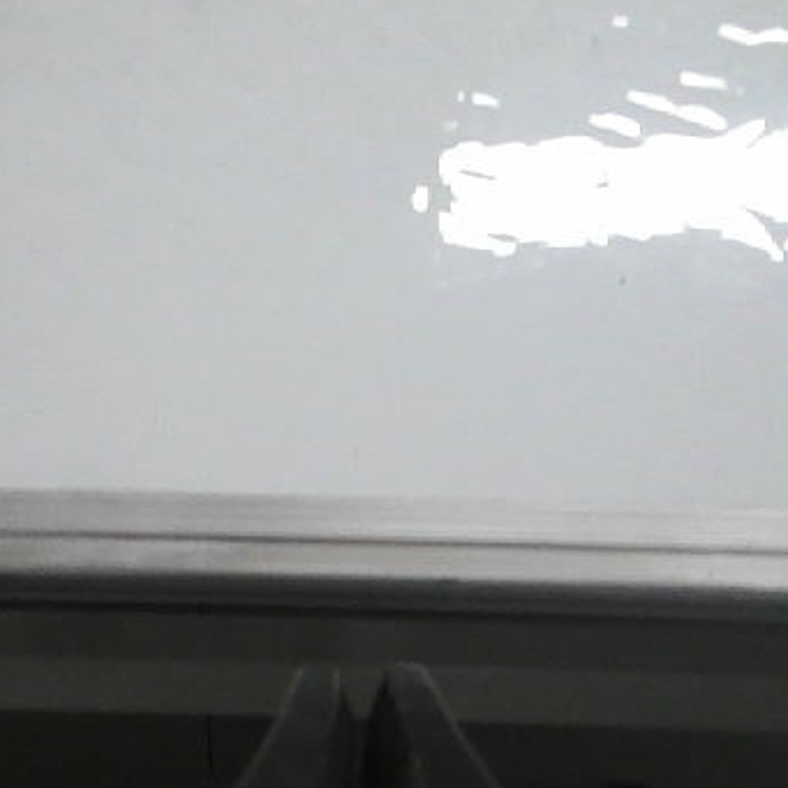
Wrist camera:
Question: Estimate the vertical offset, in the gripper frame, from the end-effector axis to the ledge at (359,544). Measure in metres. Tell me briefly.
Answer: It's 0.039 m down.

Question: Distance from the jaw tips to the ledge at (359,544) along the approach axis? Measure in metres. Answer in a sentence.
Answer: Only counting the approach direction, the ledge at (359,544) is forward of the fingertip plane by 0.125 m.

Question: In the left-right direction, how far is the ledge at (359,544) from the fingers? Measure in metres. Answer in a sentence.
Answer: The lateral offset of the ledge at (359,544) from the gripper fingertips is 0.002 m right.

